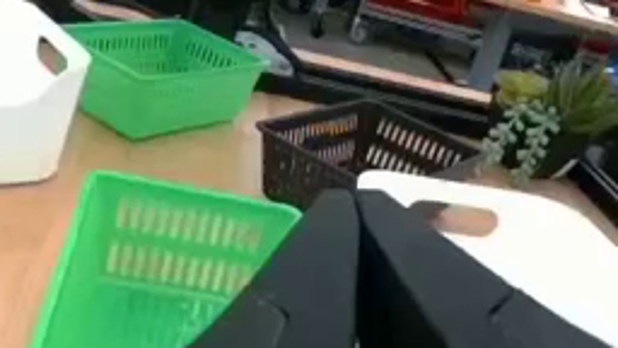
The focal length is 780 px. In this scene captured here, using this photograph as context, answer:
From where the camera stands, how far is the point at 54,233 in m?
0.43

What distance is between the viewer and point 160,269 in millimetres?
406

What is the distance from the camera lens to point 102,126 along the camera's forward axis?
57.0 cm

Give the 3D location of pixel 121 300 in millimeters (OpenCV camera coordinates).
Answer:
(-92, 61, 389)

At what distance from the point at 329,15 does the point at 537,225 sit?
3.33 meters

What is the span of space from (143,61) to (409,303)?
60.7 centimetres

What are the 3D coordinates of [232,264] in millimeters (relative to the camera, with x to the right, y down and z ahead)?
(-40, 46, 412)

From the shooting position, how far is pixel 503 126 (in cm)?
69.3

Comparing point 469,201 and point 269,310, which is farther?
point 469,201

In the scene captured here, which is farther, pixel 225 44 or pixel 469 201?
pixel 225 44

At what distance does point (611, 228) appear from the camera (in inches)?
25.63

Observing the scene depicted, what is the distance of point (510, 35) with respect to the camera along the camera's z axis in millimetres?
2675

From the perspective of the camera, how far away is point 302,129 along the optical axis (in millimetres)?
557

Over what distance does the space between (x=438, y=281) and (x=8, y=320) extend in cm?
31.6

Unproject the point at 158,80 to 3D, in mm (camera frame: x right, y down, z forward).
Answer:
(-106, -65, 542)

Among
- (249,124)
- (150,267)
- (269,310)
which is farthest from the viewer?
(249,124)

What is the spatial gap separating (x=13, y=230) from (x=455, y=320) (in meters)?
0.39

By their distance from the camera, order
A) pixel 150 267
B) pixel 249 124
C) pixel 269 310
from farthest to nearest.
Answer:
pixel 249 124
pixel 150 267
pixel 269 310

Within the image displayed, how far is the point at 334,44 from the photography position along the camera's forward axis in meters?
3.47

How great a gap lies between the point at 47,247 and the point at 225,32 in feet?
1.13

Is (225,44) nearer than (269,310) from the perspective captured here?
No

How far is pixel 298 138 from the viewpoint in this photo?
55.3 cm
